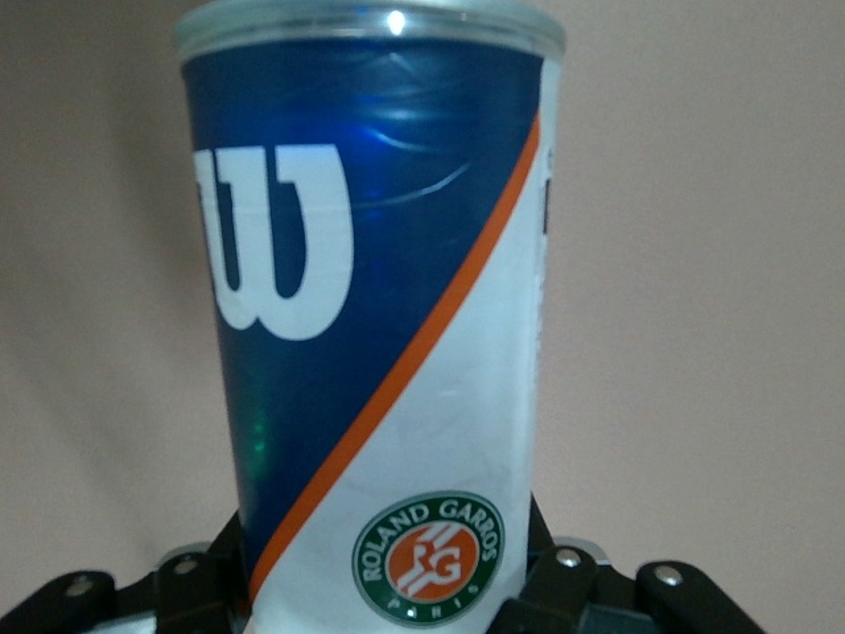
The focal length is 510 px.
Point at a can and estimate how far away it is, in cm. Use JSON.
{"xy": [374, 135], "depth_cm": 7.3}
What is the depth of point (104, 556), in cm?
21.2
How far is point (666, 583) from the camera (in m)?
0.10
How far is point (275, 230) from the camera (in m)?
0.08
